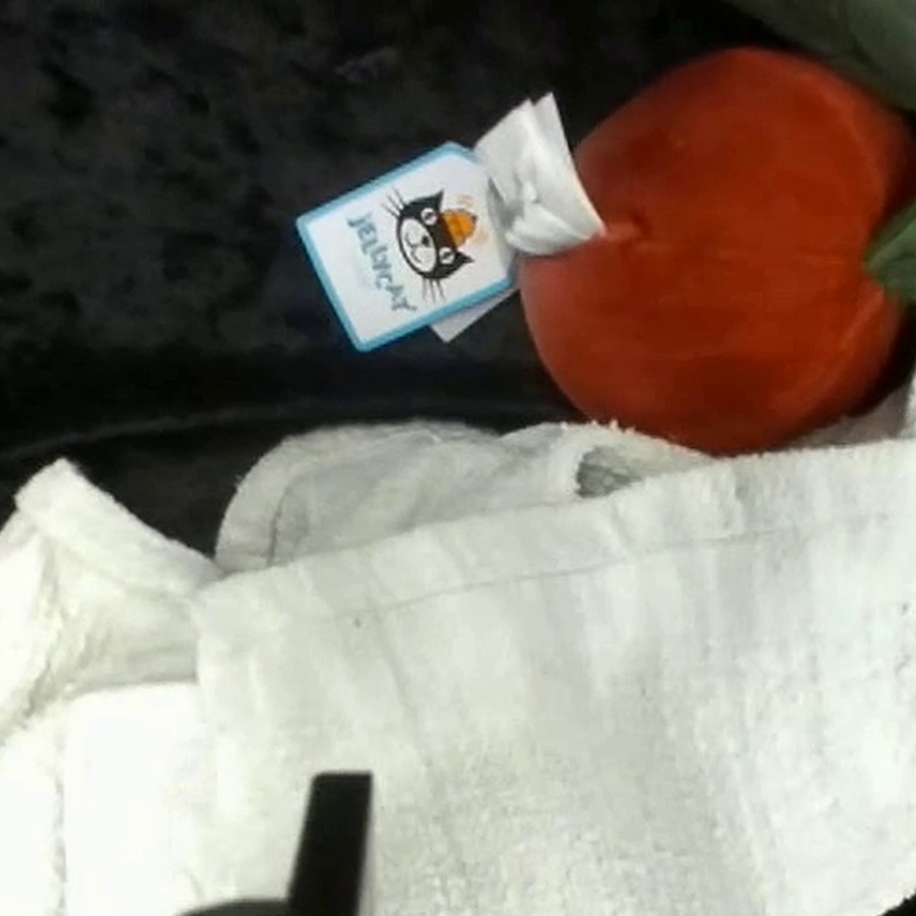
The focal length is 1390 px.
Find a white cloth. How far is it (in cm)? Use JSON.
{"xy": [686, 674], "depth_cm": 26.6}
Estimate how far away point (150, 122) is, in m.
0.303
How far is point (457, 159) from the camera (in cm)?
30.2
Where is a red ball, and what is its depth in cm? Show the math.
Pixel: (710, 315)
Endpoints: (670, 439), (780, 53)
Span in the image = sqrt((780 - 670)**2 + (439 - 53)**2) = 401 px
Physical span ~ 7.1 cm
Distance = focal length * physical span / span in the image = 1390 * 7.1 / 401 = 24.6 cm
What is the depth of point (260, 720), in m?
0.277
